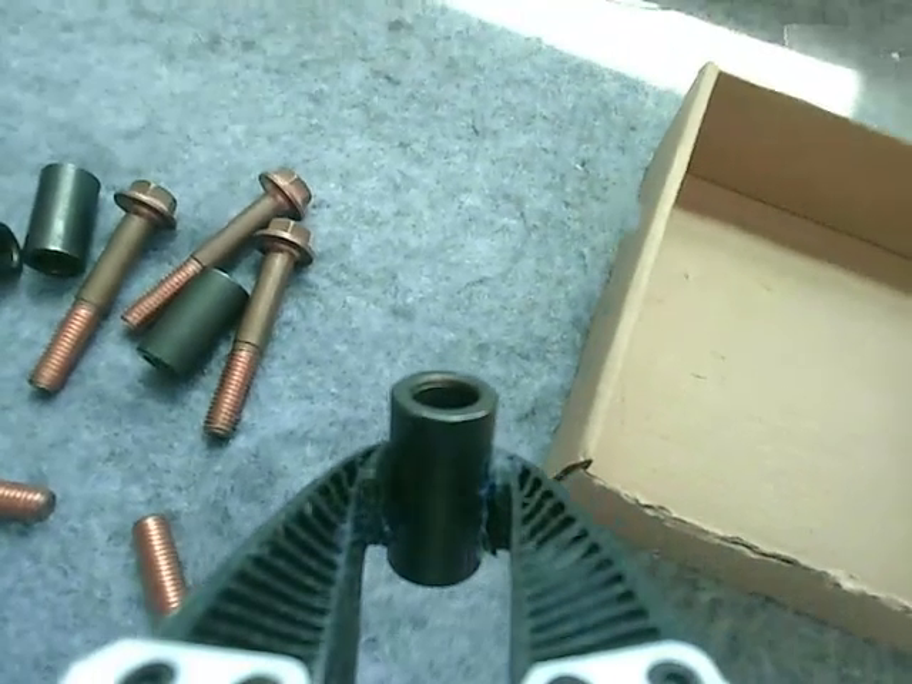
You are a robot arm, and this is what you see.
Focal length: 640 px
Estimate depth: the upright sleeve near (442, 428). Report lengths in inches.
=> Depth: 4.1 in.
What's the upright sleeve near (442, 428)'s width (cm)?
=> Around 1.9 cm, I'd say.
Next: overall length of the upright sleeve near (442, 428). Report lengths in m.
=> Roughly 0.038 m.
